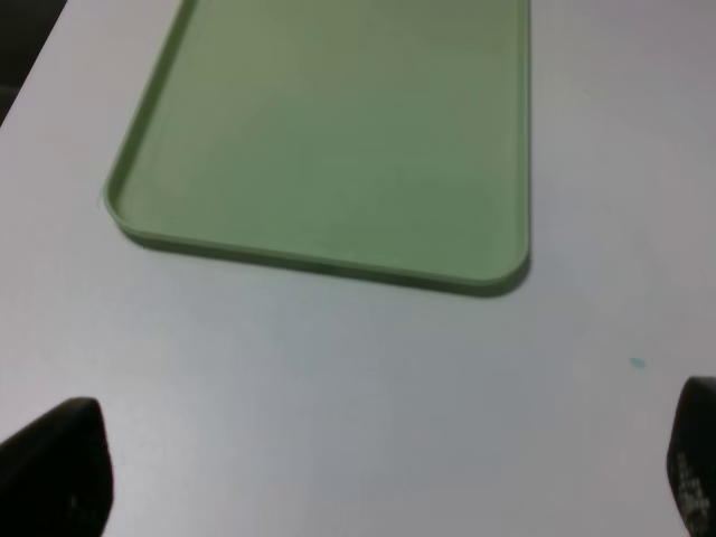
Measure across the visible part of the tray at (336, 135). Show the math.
Actual span ≈ 26.9 cm
Edge pixels: (122, 146), (529, 148)
Span in pixels = √((529 − 122)² + (148 − 146)²) = 407 px
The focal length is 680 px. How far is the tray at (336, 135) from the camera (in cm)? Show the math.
Depth = focal length × actual span ÷ span in pixels = 680 × 26.9 ÷ 407 = 44.9 cm
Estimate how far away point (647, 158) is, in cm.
47.2
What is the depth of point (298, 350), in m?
0.38
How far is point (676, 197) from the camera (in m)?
0.46
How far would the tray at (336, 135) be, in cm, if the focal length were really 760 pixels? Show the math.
Depth = focal length × actual span ÷ span in pixels = 760 × 26.9 ÷ 407 = 50.2 cm
